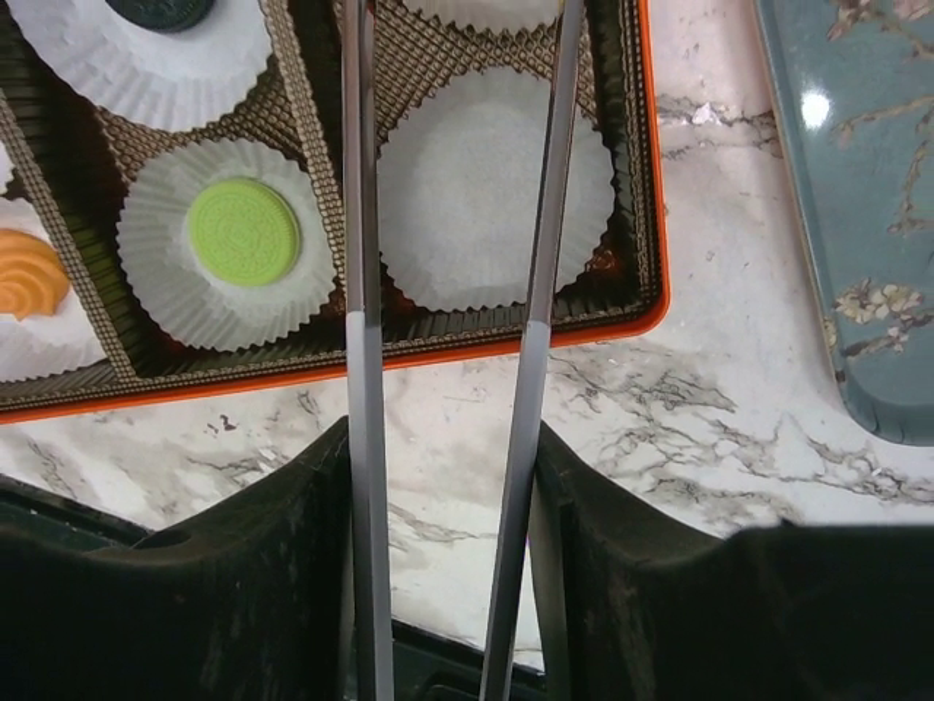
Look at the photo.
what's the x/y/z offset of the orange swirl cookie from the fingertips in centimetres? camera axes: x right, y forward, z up -18.9, 10.3, 5.2
